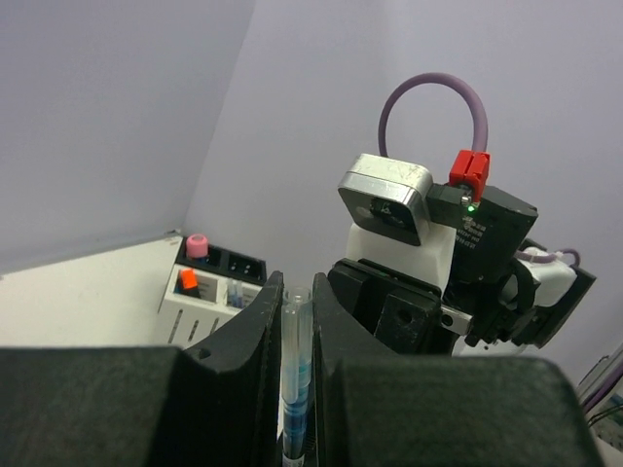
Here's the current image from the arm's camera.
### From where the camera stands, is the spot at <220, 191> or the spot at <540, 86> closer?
The spot at <540, 86> sits closer.

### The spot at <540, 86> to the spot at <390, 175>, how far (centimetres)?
Looks like 68.8 cm.

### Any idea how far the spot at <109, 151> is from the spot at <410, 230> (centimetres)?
About 78.9 cm, straight-line.

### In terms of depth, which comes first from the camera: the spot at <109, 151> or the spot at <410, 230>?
The spot at <410, 230>.

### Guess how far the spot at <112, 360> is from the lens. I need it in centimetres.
Roughly 3.4 cm from the viewpoint.

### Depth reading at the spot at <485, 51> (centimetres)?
Its depth is about 72.4 cm.

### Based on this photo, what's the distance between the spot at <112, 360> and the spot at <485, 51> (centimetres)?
I'd say 85.3 cm.

